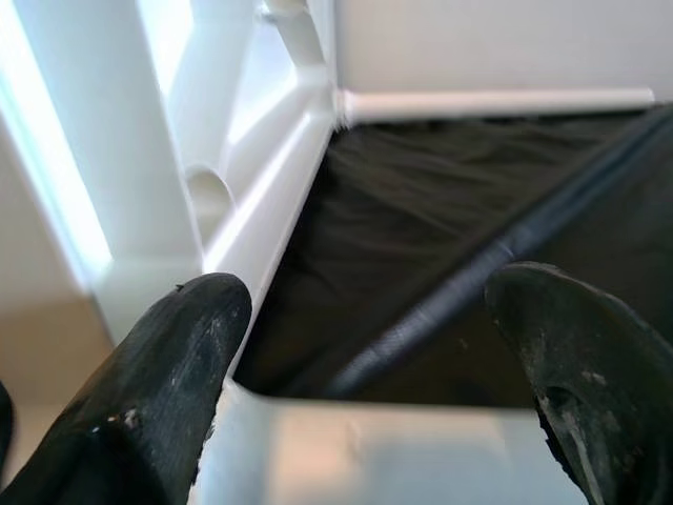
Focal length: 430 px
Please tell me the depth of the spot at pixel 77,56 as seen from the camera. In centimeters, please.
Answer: 10 centimeters
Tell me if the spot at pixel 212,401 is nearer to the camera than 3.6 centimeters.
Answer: no
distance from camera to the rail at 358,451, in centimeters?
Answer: 17 centimeters
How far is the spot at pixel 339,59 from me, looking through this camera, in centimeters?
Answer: 56 centimeters
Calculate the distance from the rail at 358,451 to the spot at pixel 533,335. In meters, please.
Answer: 0.11 meters
